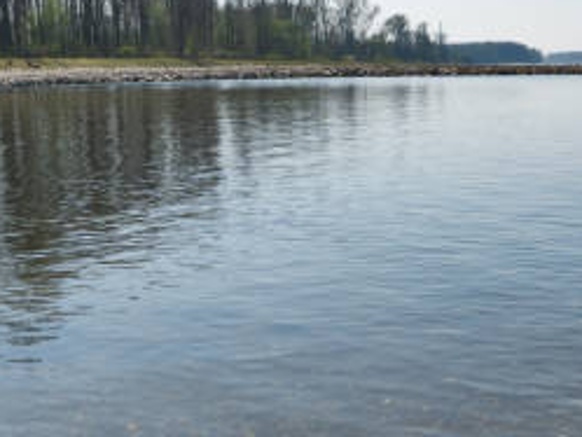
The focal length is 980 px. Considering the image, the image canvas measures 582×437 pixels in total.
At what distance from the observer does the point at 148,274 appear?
14202 millimetres

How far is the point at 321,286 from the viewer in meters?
13.6

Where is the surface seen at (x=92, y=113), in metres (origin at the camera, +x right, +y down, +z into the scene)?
(-10.11, -5.32, 50.01)

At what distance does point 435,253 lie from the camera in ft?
51.7

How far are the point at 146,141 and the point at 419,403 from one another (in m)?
27.3

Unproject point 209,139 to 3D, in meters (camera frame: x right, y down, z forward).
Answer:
(-3.03, -2.92, 36.34)

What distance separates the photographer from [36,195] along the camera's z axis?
72.2 feet

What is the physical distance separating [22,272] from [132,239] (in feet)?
9.26

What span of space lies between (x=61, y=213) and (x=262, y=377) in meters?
10.9

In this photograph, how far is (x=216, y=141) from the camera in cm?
3543

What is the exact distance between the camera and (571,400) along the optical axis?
29.4 feet

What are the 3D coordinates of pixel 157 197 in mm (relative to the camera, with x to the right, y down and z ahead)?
(-2988, -462, 21970)

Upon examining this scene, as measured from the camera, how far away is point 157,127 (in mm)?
41219

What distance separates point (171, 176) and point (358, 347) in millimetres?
15558

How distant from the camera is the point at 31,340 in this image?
1095 cm

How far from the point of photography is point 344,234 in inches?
687
